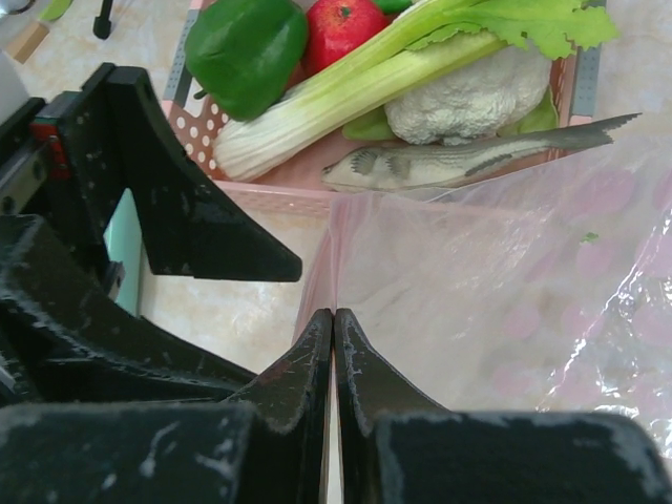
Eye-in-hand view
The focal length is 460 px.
Report the depth value at the surface at (x=208, y=284). Answer in centimetres. Answer in a sentence.
The surface at (x=208, y=284) sits 39.8 centimeters from the camera.
Estimate the camera's range to the surface at (x=140, y=302). Answer in centimetres. Answer in a sentence.
The depth of the surface at (x=140, y=302) is 41.3 centimeters.
The surface at (x=170, y=60) and the surface at (x=69, y=267): which is further from the camera? Answer in a sentence.
Depth comparison of the surface at (x=170, y=60) and the surface at (x=69, y=267): the farther is the surface at (x=170, y=60).
What's the depth to the surface at (x=593, y=407) in centimetres? Answer in a sentence.
From where the picture was taken, the surface at (x=593, y=407) is about 28.9 centimeters away.
Does the surface at (x=591, y=50) or the surface at (x=480, y=275) sit farther from the camera? Answer in a sentence.
Comparing how far the surface at (x=591, y=50) and the surface at (x=480, y=275) are from the camera, the farther is the surface at (x=480, y=275).
Calculate the distance from the surface at (x=593, y=407) to the surface at (x=591, y=50). Answer in centimetres. Answer in a sentence.
Measured in 3D, the distance from the surface at (x=593, y=407) to the surface at (x=591, y=50) is 22.2 centimeters.
